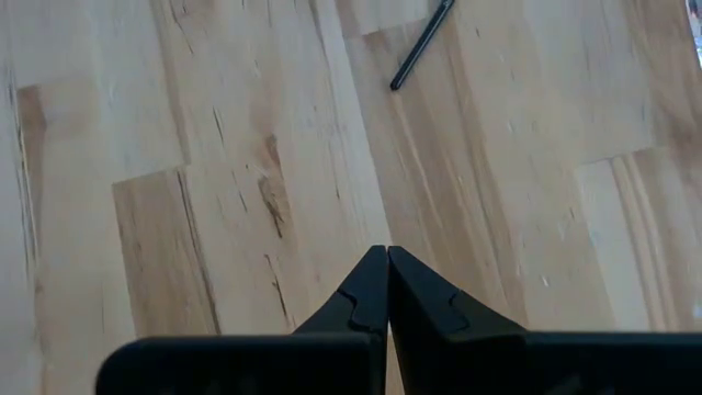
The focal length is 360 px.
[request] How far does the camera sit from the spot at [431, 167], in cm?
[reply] 16.8
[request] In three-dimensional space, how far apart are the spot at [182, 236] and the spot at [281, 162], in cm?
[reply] 6.1
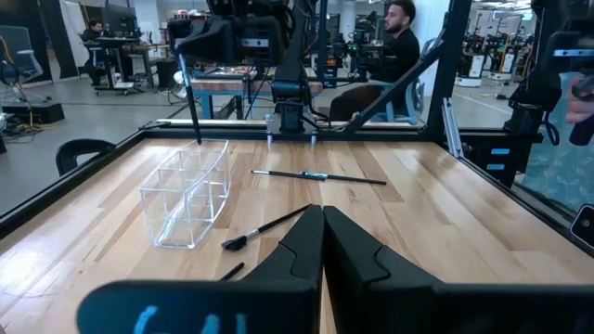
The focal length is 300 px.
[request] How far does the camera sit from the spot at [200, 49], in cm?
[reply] 37.9
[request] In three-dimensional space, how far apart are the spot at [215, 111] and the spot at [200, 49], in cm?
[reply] 181.0
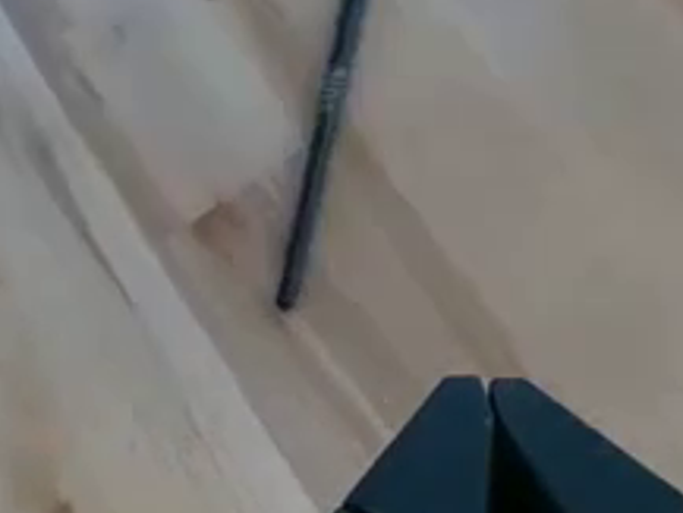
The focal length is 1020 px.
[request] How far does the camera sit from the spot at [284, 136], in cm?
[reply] 24.2
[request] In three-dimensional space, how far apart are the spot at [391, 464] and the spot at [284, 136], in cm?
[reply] 16.7
